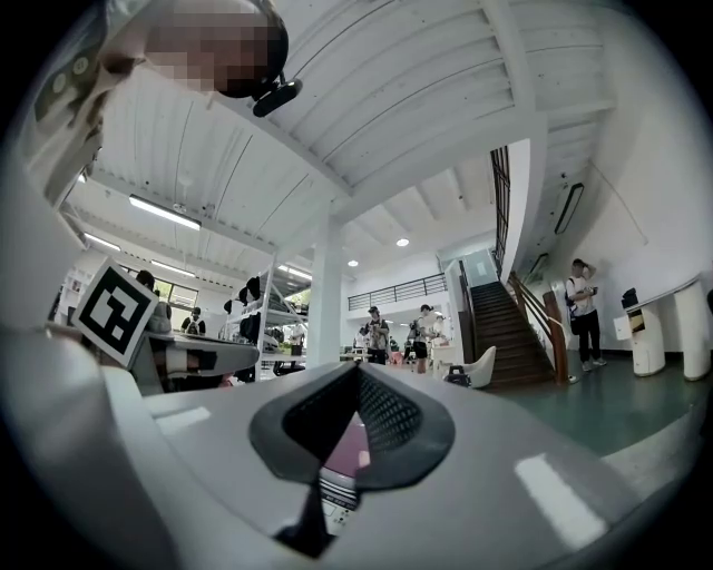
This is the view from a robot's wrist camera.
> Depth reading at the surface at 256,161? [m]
Around 1.38 m.
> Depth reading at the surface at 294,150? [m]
Around 1.21 m.
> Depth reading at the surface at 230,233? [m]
Around 2.26 m.
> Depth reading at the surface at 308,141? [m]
Around 1.28 m.
